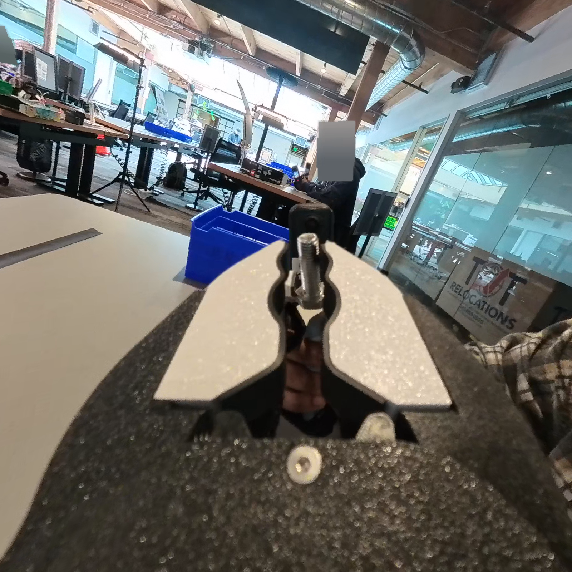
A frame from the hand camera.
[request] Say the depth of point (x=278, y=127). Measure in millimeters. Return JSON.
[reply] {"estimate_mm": 2640}
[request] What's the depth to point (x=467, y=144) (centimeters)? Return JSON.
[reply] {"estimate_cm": 344.6}
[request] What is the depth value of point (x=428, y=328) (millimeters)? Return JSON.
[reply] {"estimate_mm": 81}
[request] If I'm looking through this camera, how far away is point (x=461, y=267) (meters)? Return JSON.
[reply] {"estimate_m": 2.986}
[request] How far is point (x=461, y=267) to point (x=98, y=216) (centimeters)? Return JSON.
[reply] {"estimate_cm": 330.3}
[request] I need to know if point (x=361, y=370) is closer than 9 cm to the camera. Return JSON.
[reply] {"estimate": true}
